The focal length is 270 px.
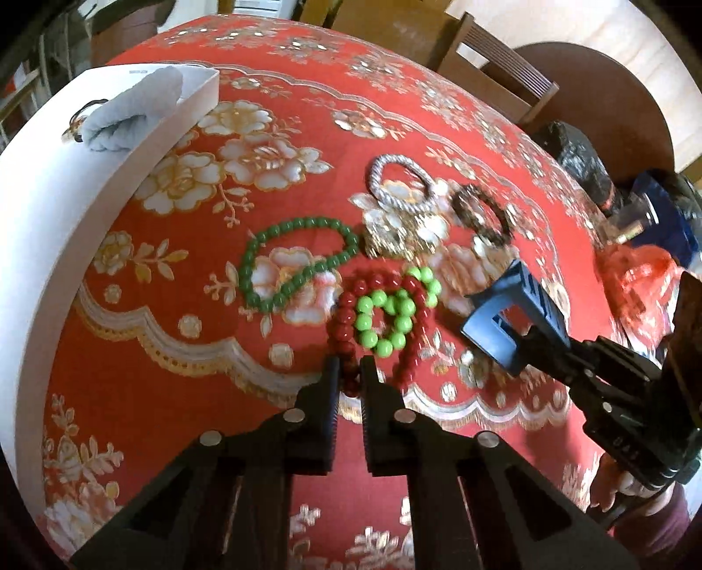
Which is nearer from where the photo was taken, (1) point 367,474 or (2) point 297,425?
(2) point 297,425

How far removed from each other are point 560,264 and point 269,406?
0.352 metres

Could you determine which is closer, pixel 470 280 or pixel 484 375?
pixel 484 375

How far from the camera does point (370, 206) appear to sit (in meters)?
0.176

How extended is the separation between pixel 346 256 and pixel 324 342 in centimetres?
5.2

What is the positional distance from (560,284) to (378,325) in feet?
0.826

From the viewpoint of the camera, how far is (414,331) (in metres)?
0.152

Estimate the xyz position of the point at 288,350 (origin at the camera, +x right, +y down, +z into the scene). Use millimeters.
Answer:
(-31, 28, 127)

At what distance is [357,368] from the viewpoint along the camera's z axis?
0.131 meters

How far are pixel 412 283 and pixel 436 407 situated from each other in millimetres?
76

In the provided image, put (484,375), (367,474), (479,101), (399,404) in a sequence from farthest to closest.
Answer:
(479,101) → (484,375) → (367,474) → (399,404)

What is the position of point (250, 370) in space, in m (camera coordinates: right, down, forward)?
(-0.048, 0.036, 0.118)

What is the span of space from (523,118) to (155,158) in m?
1.005

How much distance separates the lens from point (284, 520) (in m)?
0.044

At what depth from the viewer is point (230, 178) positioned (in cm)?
14.7

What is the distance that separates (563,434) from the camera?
18.1 cm

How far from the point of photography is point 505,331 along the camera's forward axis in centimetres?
14.5

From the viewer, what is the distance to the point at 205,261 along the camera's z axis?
126 mm

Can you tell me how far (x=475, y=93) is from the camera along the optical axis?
0.597m

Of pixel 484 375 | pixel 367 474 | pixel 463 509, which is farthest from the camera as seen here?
pixel 484 375

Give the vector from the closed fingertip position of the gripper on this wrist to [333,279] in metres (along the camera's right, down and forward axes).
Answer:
(-0.010, -0.043, 0.018)

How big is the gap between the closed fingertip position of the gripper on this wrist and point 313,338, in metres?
0.023

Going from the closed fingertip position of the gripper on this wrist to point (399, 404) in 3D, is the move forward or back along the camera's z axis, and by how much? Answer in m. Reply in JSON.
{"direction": "back", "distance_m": 0.043}

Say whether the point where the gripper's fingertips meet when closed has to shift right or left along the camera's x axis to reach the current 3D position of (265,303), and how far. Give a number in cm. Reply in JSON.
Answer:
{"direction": "left", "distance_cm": 4.3}

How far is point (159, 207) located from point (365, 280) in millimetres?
133

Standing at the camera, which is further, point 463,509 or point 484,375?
point 484,375

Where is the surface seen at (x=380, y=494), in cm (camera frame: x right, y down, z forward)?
(1.6, 10.8, 11.6)
